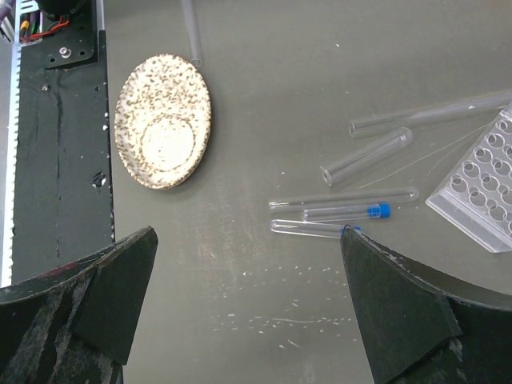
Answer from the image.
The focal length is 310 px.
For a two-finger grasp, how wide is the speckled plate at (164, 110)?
113 millimeters
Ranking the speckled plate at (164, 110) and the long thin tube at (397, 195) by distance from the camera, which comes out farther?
the speckled plate
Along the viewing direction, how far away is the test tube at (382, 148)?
328 millimeters
